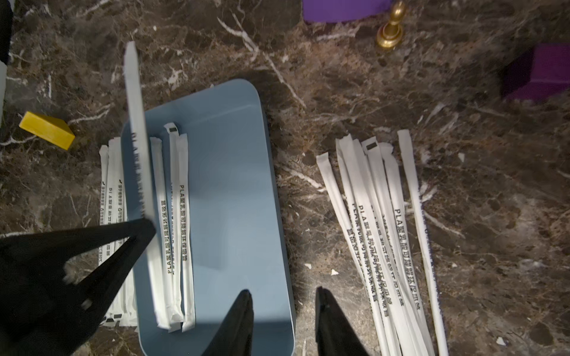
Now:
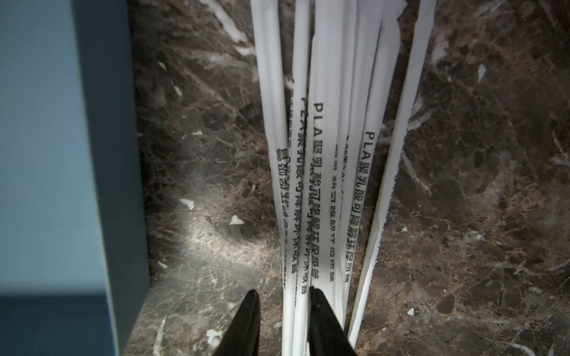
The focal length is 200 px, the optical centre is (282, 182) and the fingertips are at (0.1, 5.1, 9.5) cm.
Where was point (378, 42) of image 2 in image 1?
[384, 166]
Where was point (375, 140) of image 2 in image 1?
[403, 212]
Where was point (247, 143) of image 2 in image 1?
[331, 229]
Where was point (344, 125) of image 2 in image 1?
[378, 211]
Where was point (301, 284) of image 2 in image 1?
[382, 309]
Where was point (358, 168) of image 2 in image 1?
[397, 230]
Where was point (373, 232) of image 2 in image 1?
[426, 270]
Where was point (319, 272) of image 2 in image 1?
[391, 299]
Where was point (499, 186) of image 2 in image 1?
[529, 219]
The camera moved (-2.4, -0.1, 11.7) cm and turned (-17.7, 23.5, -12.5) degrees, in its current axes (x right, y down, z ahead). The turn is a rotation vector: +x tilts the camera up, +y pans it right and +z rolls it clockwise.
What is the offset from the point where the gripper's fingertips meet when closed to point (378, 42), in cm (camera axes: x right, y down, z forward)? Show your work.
Same point in image 1: (384, 166)
Lens distortion: small, but non-square pixels can throw off triangulation
Depth ≈ 9.9 cm
Right of the camera ≈ 4.8 cm
Down from the camera ≈ -6.5 cm
From the fingertips = (right, down, depth) - fingertips = (4.8, -6.5, 9.9) - (0.1, 5.1, 9.5) = (4.7, -11.6, 0.4) cm
Between the fingers? no
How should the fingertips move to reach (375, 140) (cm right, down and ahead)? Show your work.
Same point in image 1: (403, 212)
Lens distortion: small
Without the rotation = (403, 212) rotated by (17.7, -23.5, 12.5) degrees = (307, 163)
Disparity in x = 307 - 375 = -68 px
Pixels from centre = 307 - 282 = 25 px
Depth = (focal length * move right - pixels from centre * move ahead) / disparity = (200 * (-2.4) - 25 * 11.7) / (-68) = (-480 - 292.5) / (-68) = -772.5 / (-68) = 11.4 cm
Right of the camera ≈ 5.3 cm
Down from the camera ≈ -2.2 cm
From the fingertips = (right, down, depth) - fingertips = (5.3, -2.2, 11.4) - (0.1, 5.1, 9.5) = (5.2, -7.3, 1.9) cm
Between the fingers? no
